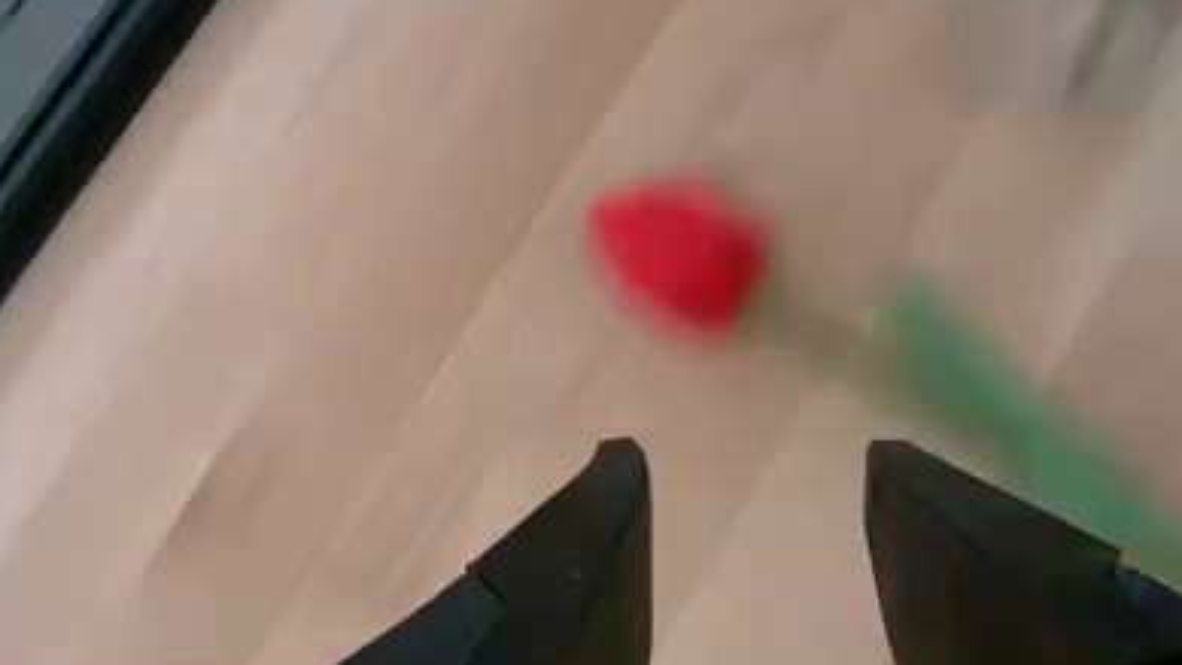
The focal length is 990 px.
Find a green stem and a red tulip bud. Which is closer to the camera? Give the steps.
Green stem: pixel (1019, 423), depth ≈ 22.7 cm
Red tulip bud: pixel (676, 253), depth ≈ 26.3 cm
Depths: 22.7 < 26.3
Closer: green stem
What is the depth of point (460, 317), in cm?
27.8
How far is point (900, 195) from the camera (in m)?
0.252
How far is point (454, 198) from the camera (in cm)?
29.1
